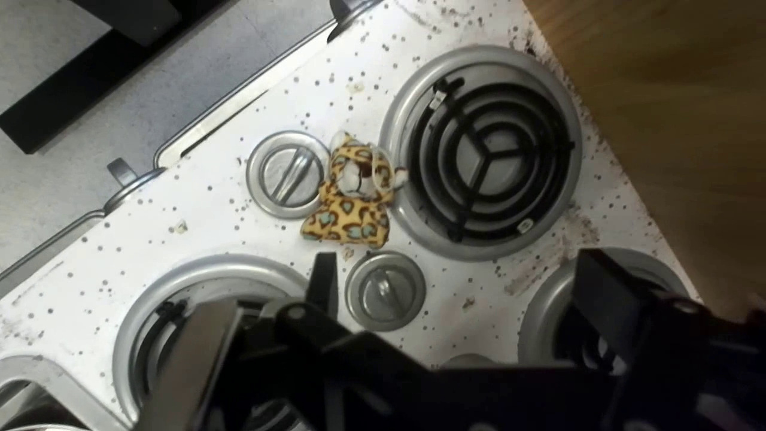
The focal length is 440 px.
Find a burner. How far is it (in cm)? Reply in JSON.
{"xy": [482, 127], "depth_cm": 27.0}
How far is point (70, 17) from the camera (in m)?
0.74
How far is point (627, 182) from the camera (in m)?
0.30
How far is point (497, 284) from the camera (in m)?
0.30
